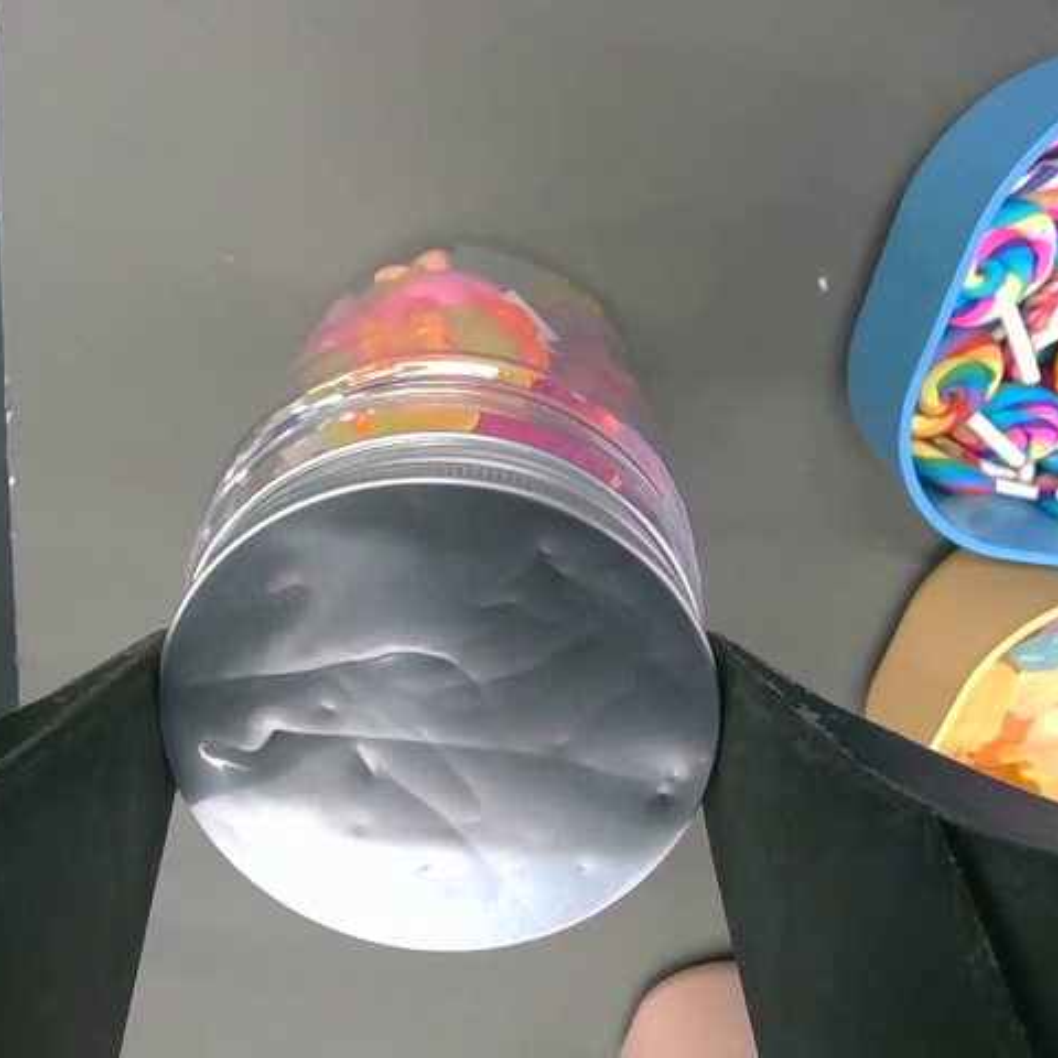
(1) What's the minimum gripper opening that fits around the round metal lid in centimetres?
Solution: 7.8 cm
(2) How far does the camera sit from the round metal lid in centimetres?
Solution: Looks like 11.8 cm.
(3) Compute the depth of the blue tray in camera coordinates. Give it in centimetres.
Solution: 16.8 cm from the camera.
